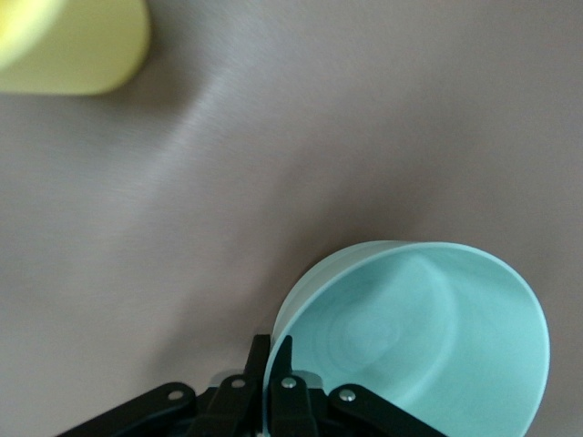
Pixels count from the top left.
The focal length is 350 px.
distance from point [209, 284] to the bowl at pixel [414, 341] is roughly 0.123 meters
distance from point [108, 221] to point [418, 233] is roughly 0.149 meters
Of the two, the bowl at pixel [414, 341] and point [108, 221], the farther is the bowl at pixel [414, 341].
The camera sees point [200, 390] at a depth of 0.185 meters.
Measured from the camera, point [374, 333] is 0.203 meters away.
